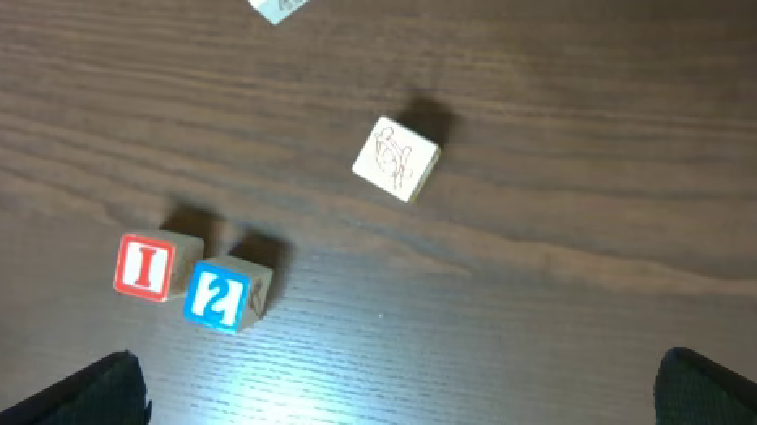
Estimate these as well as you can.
fingertips—the blue-lettered block at [229, 284] distance?
a) 0.178 m
b) 0.091 m
c) 0.349 m
d) 0.683 m
a)

Approach-axis distance from fingertips to the white block at [399, 154], please.
a) 0.284 m
b) 0.156 m
b)

